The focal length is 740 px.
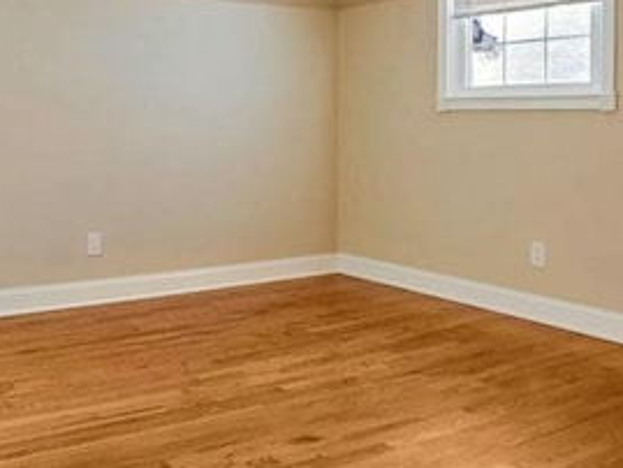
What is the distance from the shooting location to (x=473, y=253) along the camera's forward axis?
4.76 m

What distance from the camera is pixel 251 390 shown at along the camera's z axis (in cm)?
308

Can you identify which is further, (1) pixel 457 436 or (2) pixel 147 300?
(2) pixel 147 300

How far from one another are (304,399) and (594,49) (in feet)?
8.01

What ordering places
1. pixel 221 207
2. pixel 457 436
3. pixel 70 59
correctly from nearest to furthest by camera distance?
pixel 457 436
pixel 70 59
pixel 221 207

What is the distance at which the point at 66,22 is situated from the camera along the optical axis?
3.96 m

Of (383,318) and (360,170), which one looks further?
(360,170)

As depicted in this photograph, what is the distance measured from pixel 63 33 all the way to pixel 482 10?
245 centimetres

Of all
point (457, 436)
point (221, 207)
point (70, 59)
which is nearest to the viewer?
point (457, 436)

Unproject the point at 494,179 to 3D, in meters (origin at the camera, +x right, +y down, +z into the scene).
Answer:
(1.01, -0.34, 4.61)

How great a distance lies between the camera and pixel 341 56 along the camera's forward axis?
535cm

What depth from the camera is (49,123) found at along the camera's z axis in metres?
3.98

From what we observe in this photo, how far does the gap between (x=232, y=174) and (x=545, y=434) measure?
2.58 metres

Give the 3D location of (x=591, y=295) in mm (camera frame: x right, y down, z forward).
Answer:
(1366, 281, 4264)

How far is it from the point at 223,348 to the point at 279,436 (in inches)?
39.3

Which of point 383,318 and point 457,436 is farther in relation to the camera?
point 383,318

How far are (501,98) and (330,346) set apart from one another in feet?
5.97

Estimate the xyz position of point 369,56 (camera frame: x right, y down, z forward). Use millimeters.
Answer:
(378, -1217, 5178)

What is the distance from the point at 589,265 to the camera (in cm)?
426

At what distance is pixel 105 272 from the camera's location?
433 centimetres

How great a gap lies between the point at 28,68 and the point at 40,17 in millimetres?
299

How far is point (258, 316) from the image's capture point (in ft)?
13.8

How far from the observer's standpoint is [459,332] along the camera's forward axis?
414 cm
